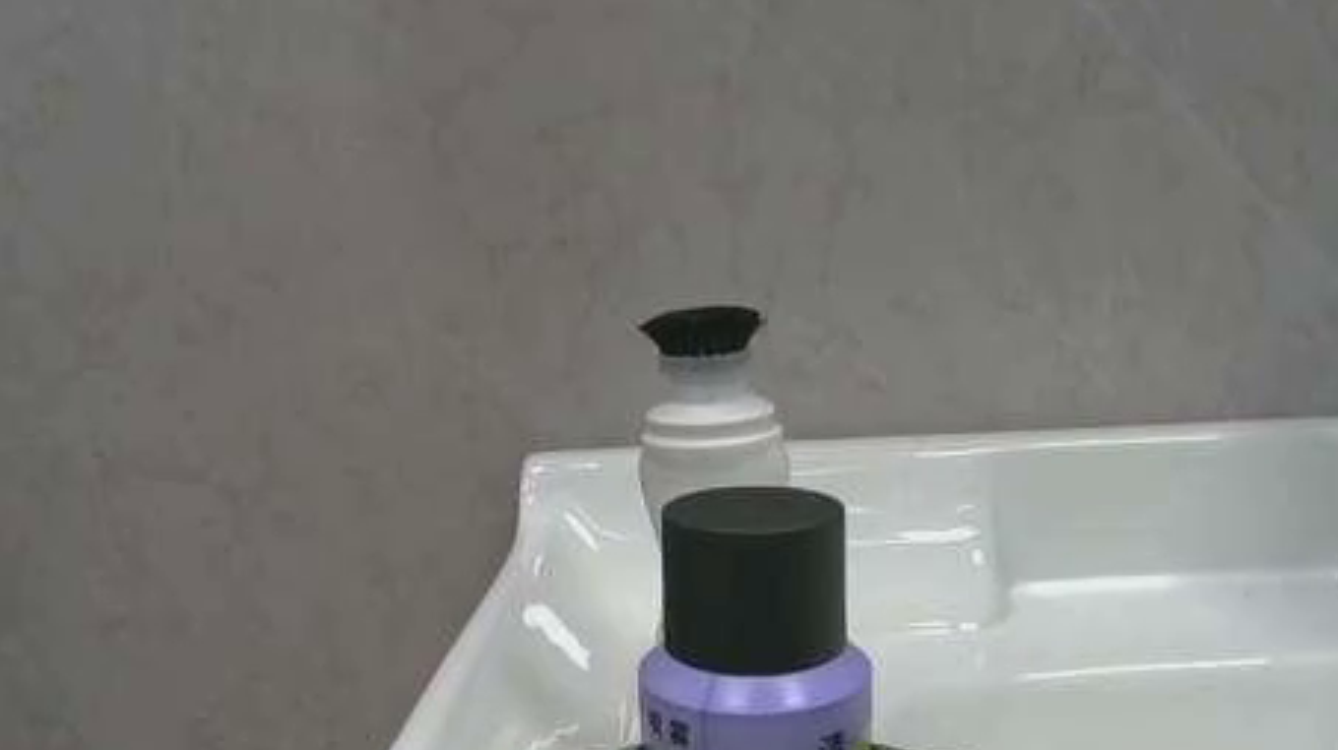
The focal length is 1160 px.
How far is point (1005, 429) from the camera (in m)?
0.551
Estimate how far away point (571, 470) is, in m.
0.533
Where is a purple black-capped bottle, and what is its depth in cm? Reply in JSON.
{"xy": [751, 698], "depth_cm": 20.0}
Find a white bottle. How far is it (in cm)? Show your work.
Location: (710, 423)
Endpoints: (642, 426), (770, 403)
Size in the image = √((770 − 642)² + (426 − 403)²) = 130 px
Real size ≈ 3.6 cm
Depth = focal length × real size ÷ size in the image = 1160 × 3.6 ÷ 130 = 32.1 cm
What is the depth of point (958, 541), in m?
0.517
